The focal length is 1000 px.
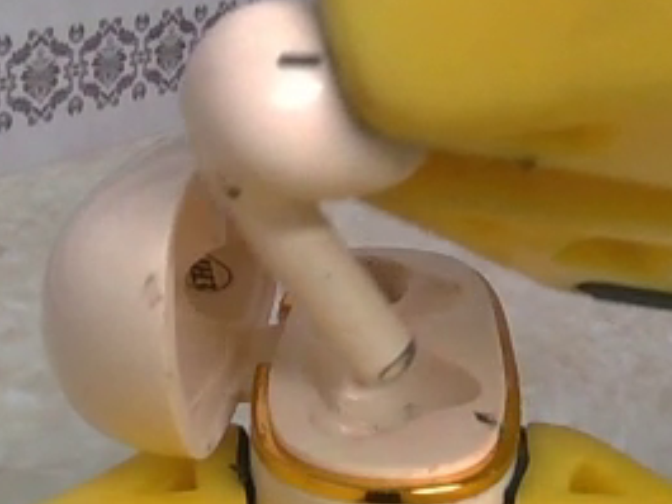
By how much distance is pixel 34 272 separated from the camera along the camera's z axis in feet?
2.002

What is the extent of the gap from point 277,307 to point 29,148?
0.667 m

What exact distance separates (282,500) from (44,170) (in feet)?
2.240

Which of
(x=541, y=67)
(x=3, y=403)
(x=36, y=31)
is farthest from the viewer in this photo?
(x=36, y=31)

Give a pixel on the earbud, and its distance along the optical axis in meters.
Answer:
(267, 102), 0.067 meters

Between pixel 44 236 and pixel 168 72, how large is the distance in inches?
8.02

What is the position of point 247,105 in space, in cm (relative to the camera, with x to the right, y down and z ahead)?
(-0.6, -1.0, 6.7)

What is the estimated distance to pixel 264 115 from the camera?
6.7 cm

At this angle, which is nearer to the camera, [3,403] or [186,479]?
[186,479]

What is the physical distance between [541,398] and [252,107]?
519 millimetres

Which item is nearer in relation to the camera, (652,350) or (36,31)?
(652,350)

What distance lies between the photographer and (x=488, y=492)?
3.21 inches

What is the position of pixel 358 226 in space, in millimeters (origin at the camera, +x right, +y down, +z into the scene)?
(17, -19, 716)

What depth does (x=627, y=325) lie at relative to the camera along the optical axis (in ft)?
2.116

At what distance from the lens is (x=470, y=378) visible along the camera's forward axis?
0.089m

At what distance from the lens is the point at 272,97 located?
6.7 centimetres

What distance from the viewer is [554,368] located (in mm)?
593

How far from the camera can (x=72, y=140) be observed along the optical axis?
74.7cm
